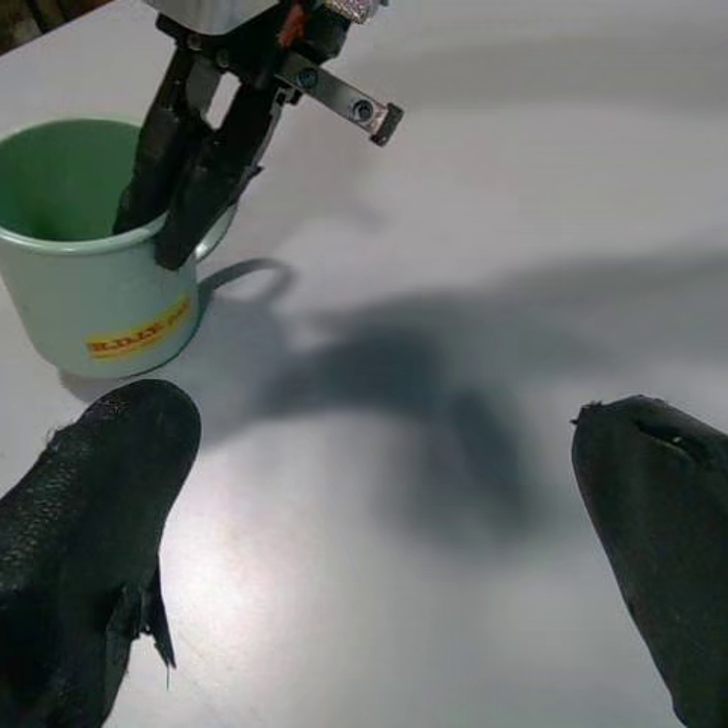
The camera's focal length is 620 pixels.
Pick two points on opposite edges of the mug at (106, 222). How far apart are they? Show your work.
Physical size ~ 10.5 cm
Edges: (54, 120), (174, 356)
Apparent size = sqrt((174 - 54)**2 + (356 - 120)**2) = 265 px
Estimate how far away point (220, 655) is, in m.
0.205
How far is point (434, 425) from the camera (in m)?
0.246
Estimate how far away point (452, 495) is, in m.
0.228
